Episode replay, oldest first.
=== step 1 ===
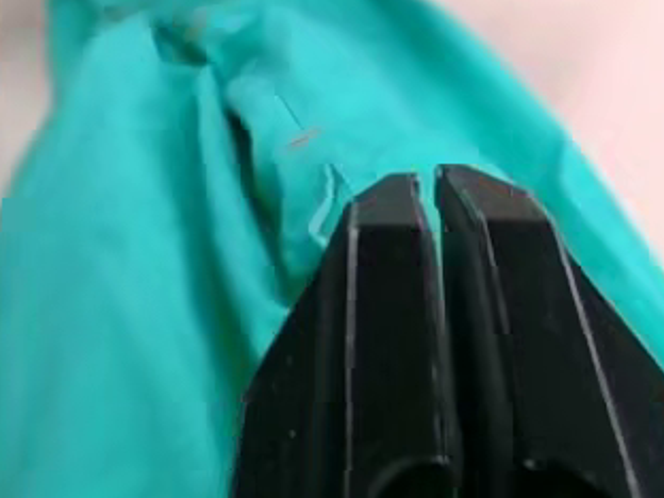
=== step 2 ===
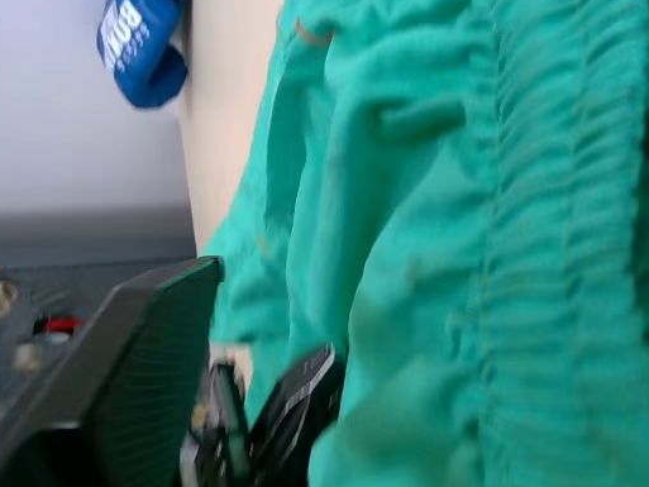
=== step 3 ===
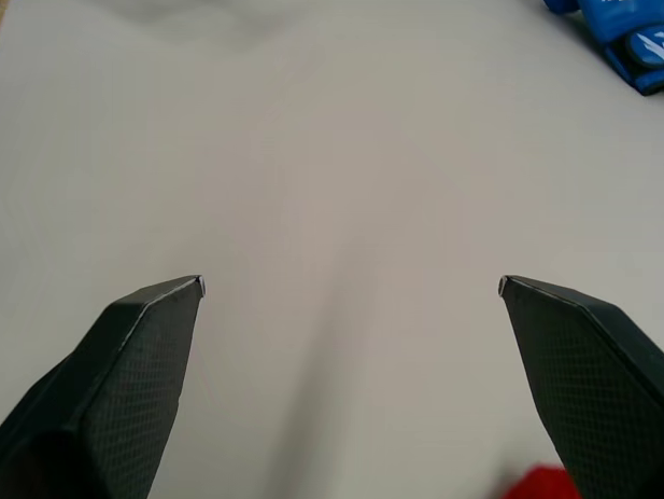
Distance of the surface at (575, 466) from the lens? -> 7.1 cm
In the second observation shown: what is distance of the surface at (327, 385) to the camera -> 20.2 cm
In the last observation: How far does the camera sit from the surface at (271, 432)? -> 15.5 cm
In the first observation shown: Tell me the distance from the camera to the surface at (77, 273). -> 21.5 cm
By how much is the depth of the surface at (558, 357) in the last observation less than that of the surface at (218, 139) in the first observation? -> 17.9 cm
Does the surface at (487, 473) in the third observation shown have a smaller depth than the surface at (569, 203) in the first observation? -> yes
